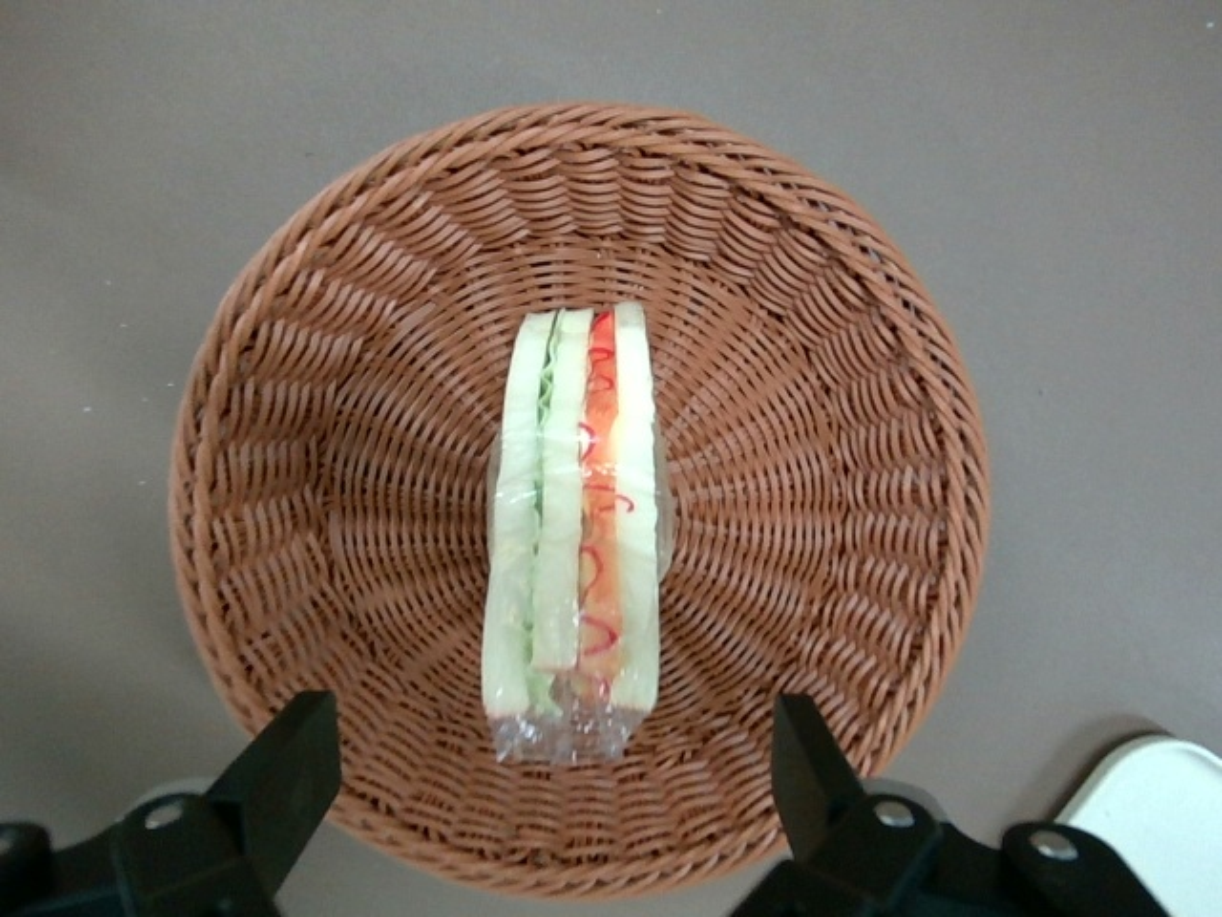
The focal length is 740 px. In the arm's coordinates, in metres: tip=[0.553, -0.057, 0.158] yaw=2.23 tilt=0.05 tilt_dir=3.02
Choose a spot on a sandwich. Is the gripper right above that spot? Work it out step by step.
Sandwich: pixel (575, 554)
Spot straight below the gripper: (565, 648)
Gap right in the picture ≈ 0.003 m
Gap up in the picture ≈ 0.022 m
Picture right, in the arm's axes = (cos(yaw), sin(yaw)) = (cos(2.23), sin(2.23)) = (-0.612, 0.790)
Picture up, in the arm's axes = (-sin(yaw), cos(yaw)) = (-0.790, -0.612)
Move = gap right * picture right + gap up * picture up = 0.003 * (-0.612, 0.790) + 0.022 * (-0.790, -0.612) = (-0.019, -0.011) m
Target = tip + move = (0.553, -0.057) + (-0.019, -0.011) = (0.534, -0.068) m
Distance to move = sqrt((-0.019)^2 + (-0.011)^2) = 0.022 m
Lined up (within 0.02 m)? 0.022 >= 0.02, so no
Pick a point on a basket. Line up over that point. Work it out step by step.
Basket: pixel (289, 383)
Spot straight below the gripper: (565, 648)
Gap right in the picture ≈ -0.104 m
Gap up in the picture ≈ 0.070 m
Picture right, in the arm's axes = (cos(yaw), sin(yaw)) = (cos(2.23), sin(2.23)) = (-0.612, 0.790)
Picture up, in the arm's axes = (-sin(yaw), cos(yaw)) = (-0.790, -0.612)
Move = gap right * picture right + gap up * picture up = -0.104 * (-0.612, 0.790) + 0.070 * (-0.790, -0.612) = (0.008, -0.125) m
Target = tip + move = (0.553, -0.057) + (0.008, -0.125) = (0.561, -0.182) m
Distance to move = sqrt(0.008^2 + (-0.125)^2) = 0.125 m
Lined up already (within 0.02 m)? 0.125 >= 0.02, so no
